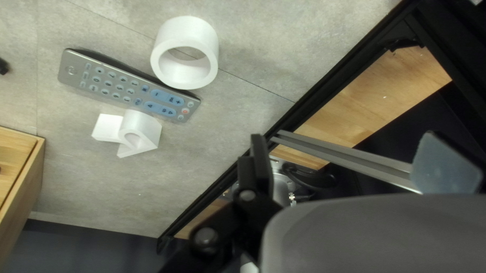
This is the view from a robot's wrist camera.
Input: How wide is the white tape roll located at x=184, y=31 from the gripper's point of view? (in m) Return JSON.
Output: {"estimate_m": 0.061}
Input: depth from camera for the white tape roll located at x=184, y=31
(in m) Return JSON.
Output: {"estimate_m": 0.253}
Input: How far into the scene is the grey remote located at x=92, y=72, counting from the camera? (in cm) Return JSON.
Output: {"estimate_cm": 28.9}
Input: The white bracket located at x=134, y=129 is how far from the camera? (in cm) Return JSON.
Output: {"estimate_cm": 34.5}
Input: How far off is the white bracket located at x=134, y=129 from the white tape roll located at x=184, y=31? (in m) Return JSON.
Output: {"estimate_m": 0.151}
